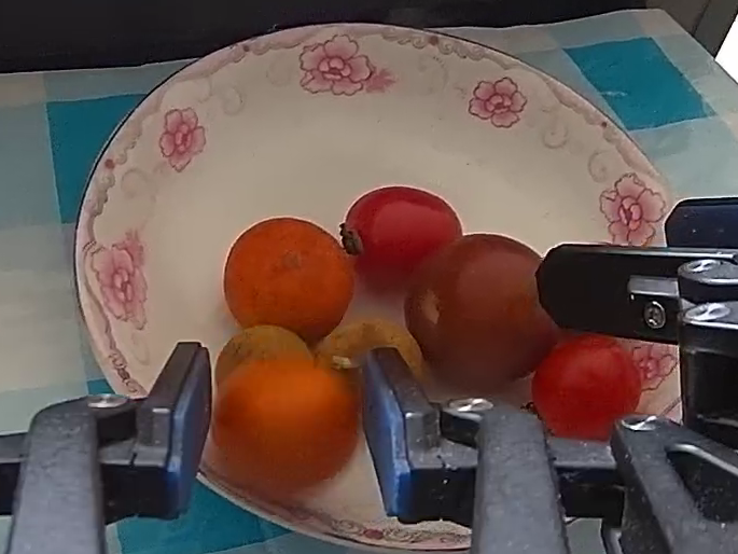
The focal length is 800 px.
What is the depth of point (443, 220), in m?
0.228
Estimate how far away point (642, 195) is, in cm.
24.0
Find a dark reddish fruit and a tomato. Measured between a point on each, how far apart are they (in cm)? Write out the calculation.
Dark reddish fruit: pixel (473, 312), depth: about 19.2 cm
Tomato: pixel (587, 384), depth: about 18.6 cm
Gap across the image: about 3.4 cm
Depth gap = 19.2 - 18.6 = 0.6 cm
Straight-line distance = sqrt(gap across the image^2 + depth gap^2) = sqrt(3.4^2 + 0.6^2) = 3.5 cm
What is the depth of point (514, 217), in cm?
25.8
